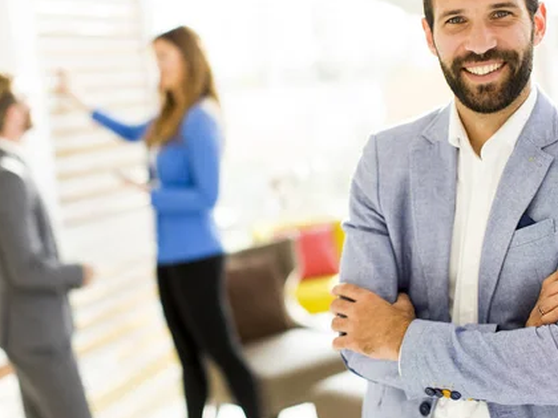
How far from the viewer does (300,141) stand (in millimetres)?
6547

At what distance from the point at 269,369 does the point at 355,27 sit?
11.0 ft

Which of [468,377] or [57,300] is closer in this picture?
[468,377]

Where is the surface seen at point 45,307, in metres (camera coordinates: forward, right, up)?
(2.87, -0.79, -0.33)

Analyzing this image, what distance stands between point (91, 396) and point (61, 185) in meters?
1.08

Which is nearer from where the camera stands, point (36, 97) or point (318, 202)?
point (36, 97)

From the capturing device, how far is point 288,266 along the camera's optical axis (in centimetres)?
436

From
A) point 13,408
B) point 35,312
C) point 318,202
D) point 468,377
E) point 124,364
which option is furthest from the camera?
point 318,202

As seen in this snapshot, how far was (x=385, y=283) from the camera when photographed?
1.64 m

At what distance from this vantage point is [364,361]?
1634 millimetres

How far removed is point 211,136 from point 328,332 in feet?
4.39

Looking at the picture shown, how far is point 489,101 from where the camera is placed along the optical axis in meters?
1.57

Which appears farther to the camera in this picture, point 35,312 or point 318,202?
point 318,202

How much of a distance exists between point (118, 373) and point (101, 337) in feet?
0.95

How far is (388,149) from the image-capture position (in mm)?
1702

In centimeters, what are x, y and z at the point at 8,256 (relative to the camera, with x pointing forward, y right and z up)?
(276, -89, -16)

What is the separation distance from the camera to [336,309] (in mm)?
1682

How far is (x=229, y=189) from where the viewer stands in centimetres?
667

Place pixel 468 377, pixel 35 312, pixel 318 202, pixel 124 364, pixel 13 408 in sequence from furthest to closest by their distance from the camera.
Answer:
pixel 318 202 → pixel 124 364 → pixel 13 408 → pixel 35 312 → pixel 468 377

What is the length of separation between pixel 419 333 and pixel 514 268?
209 millimetres

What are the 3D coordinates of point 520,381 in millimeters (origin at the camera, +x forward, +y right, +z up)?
(1446, 417, -299)

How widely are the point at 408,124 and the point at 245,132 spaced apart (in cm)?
493

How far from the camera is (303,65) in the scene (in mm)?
6435
